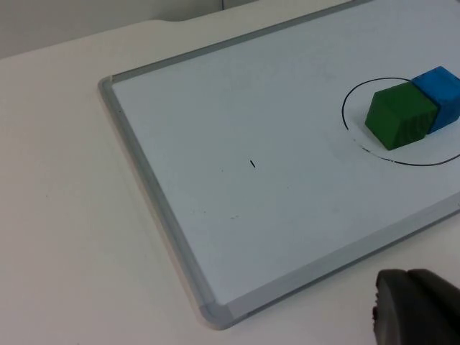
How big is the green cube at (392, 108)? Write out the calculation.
Actual size ~ 7.8 cm
Edges: (376, 92), (423, 138)
Apparent size = sqrt((423 - 376)**2 + (138 - 92)**2) = 66 px
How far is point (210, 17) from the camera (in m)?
0.72
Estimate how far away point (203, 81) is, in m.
0.60
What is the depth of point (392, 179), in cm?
48.1
